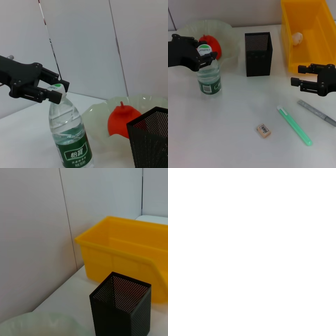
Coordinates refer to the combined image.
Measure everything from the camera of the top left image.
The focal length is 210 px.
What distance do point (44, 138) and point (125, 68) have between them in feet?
0.996

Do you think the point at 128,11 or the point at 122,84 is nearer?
the point at 128,11

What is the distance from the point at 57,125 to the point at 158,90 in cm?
30.2

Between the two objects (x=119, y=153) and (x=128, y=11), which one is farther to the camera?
(x=128, y=11)

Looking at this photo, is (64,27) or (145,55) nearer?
(145,55)

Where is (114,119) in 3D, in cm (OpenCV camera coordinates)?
(6.9, 7.9, 47.5)

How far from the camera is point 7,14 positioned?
81.8 centimetres

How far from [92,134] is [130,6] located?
1.062 feet

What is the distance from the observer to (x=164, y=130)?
0.351 m

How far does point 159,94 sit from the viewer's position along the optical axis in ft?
1.826

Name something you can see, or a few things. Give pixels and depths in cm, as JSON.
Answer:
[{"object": "bottle", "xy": [69, 137], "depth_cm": 38.0}, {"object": "pale fruit plate", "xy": [97, 112], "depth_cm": 56.2}, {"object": "pen holder", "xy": [162, 143], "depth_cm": 27.3}, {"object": "orange", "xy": [121, 119], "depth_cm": 46.7}]

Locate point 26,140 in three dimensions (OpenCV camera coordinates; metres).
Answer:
(-0.165, 0.161, 0.602)

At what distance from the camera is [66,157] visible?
389 millimetres

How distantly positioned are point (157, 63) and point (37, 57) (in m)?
0.536

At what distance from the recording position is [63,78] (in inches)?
37.68

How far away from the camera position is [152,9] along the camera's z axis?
48.5 cm

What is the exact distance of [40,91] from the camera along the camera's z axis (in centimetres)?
33.9

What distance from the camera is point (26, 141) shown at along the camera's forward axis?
596 mm
